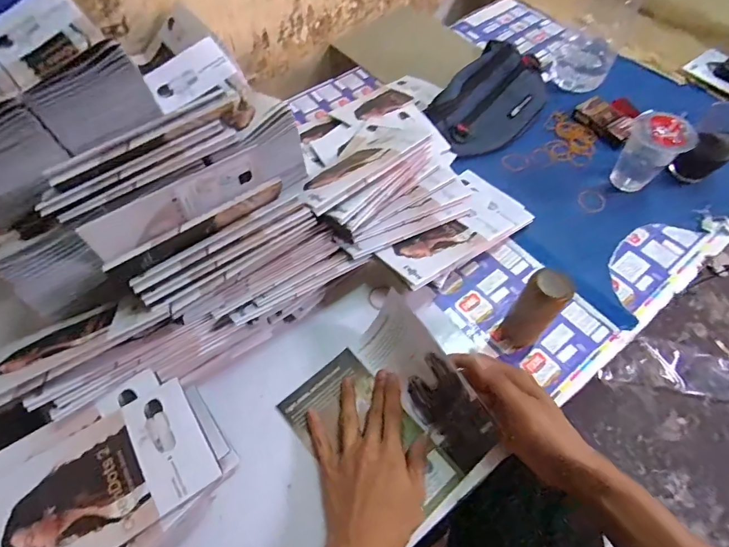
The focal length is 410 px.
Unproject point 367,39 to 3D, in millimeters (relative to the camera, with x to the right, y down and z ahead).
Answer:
(4, -492, 881)

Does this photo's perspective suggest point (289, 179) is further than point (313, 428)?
Yes

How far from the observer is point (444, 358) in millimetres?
395

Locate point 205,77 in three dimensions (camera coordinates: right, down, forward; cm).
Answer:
(-18.7, -23.0, 48.4)

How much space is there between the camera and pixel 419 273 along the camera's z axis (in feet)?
1.49

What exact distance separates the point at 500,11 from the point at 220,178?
0.72 m

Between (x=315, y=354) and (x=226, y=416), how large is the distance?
0.370 feet

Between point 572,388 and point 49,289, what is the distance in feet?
1.74

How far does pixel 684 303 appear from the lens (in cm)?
130.9

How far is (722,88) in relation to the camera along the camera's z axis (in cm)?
69.1

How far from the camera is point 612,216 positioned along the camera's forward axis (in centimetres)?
59.3

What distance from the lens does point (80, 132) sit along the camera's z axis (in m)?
0.41

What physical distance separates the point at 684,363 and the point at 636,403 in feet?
0.73

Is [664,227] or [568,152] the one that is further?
[568,152]

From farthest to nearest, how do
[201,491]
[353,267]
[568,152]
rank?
[568,152], [353,267], [201,491]

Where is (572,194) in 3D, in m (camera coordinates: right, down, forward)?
(0.295, -0.112, 0.606)

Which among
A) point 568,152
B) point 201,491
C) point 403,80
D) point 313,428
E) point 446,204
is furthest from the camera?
point 403,80

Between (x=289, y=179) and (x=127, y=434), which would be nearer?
(x=127, y=434)

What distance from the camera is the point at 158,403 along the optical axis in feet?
1.18

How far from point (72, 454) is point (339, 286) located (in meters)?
0.30

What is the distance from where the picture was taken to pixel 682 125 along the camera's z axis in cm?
53.2

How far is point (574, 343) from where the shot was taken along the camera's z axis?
1.582 ft

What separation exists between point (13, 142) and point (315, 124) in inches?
15.24
